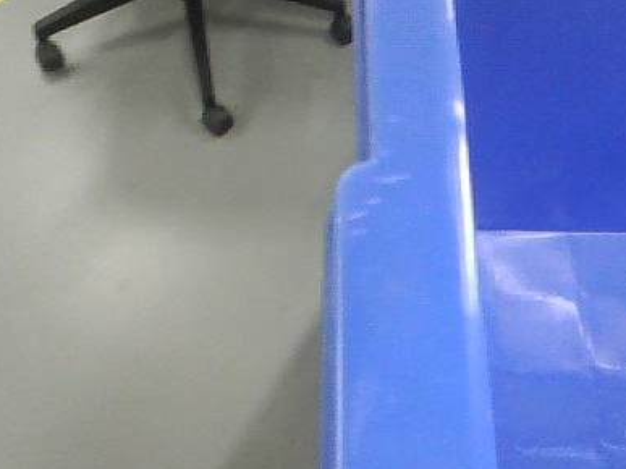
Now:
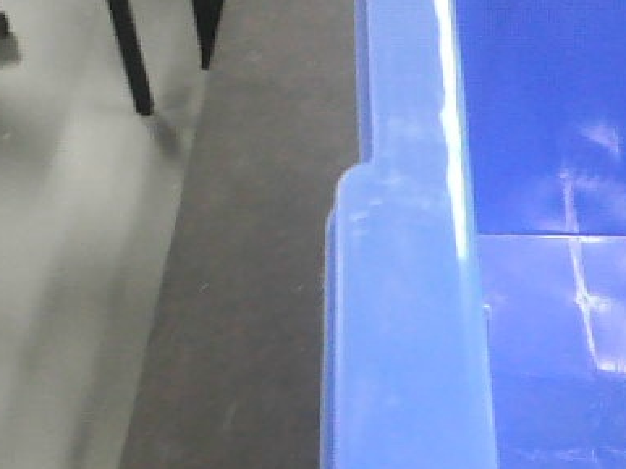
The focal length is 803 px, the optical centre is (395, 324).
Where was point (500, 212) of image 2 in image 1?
[504, 209]
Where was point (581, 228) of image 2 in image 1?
[583, 225]
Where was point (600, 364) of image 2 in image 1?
[599, 361]
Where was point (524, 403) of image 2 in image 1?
[523, 400]
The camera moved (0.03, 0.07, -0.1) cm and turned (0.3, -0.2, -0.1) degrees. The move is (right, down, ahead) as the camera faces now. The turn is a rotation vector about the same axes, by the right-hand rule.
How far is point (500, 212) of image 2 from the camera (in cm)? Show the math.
In image 1: (504, 209)
Lens distortion: small
With the camera's turn undone = (504, 209) rotated by (-0.3, 0.2, 0.1) degrees = (507, 213)
Shift in x = 507 - 500 = 7 px, too small to triangulate
Depth by eye: about 32.3 cm
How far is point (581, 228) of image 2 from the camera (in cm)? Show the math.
In image 1: (583, 225)
Lens distortion: small
With the camera's turn undone = (583, 225) rotated by (-0.3, 0.2, 0.1) degrees = (586, 230)
Shift in x = 586 - 581 = 5 px, too small to triangulate
Depth by eye: about 33.0 cm
